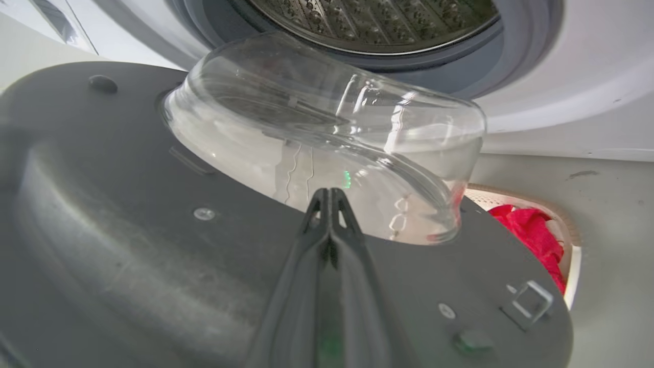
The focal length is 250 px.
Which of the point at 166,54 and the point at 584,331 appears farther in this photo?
the point at 584,331

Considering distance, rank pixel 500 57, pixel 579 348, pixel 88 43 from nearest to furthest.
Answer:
pixel 500 57 < pixel 88 43 < pixel 579 348

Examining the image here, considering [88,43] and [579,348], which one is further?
[579,348]

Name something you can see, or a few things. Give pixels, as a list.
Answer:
- washing machine door (101,204)

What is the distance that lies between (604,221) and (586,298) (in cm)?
14.0

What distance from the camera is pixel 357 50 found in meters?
0.424

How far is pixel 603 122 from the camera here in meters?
0.276

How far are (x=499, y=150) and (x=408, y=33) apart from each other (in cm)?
30.5

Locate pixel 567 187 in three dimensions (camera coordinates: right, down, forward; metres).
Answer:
(0.465, 0.012, 0.461)

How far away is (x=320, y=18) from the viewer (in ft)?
1.396

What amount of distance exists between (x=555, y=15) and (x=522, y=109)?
168 millimetres

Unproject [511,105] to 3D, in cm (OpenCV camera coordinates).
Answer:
(23.4, -9.5, 30.6)

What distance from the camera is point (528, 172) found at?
1.671 ft

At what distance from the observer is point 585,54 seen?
189 millimetres

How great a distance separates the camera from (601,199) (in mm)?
420

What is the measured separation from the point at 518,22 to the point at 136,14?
368 millimetres

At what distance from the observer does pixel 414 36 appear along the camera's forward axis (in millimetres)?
392

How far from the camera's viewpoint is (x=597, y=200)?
0.425m
